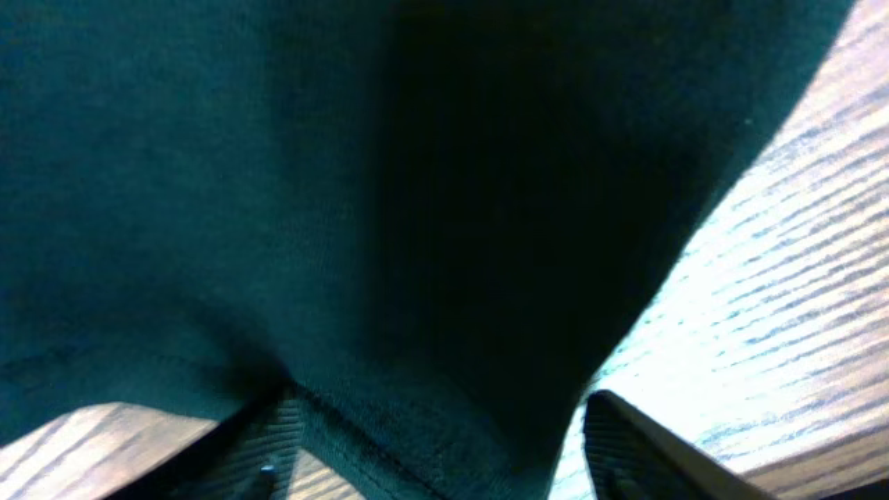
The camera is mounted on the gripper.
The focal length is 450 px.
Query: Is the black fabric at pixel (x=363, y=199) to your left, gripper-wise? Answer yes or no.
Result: Yes.
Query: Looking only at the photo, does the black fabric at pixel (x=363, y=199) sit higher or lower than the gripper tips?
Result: Higher.
